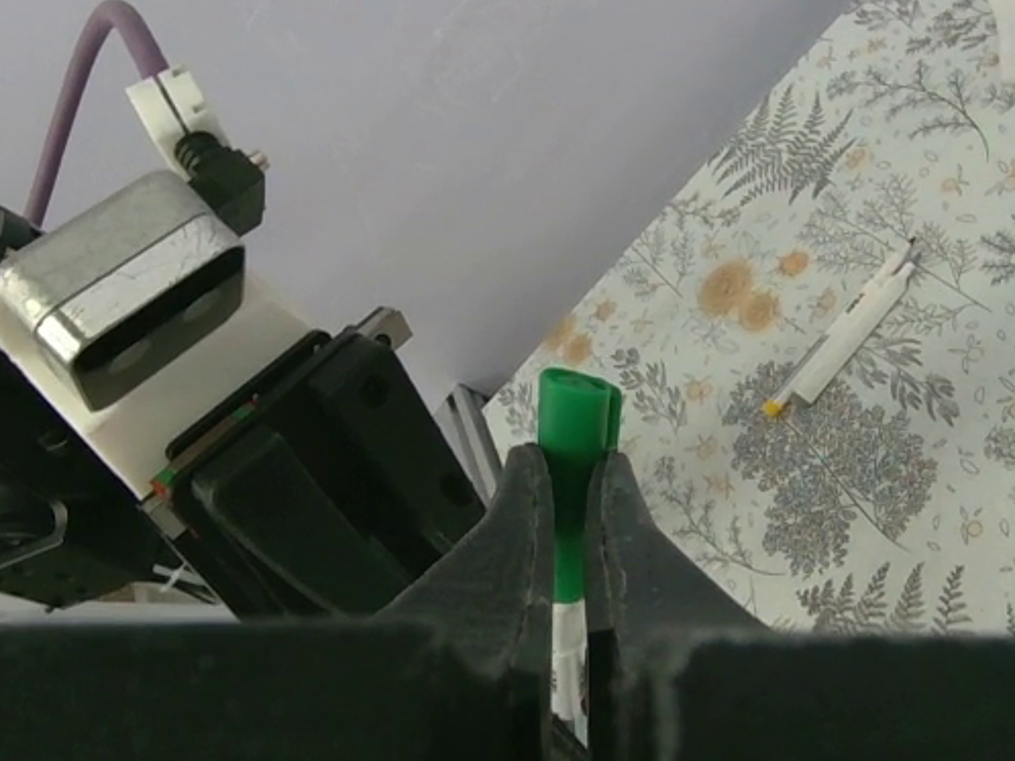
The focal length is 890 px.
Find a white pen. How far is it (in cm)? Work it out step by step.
Pixel: (834, 349)
Edge pixels: (775, 417), (908, 262)
Apparent size = sqrt((908 - 775)^2 + (417 - 262)^2) = 204 px
True size ≈ 11.8 cm
Depth = focal length * true size / apparent size = 890 * 11.8 / 204 = 51.5 cm
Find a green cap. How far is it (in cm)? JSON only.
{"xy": [575, 396], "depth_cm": 13.8}
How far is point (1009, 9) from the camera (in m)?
0.531
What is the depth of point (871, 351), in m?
0.509
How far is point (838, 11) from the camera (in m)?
0.708
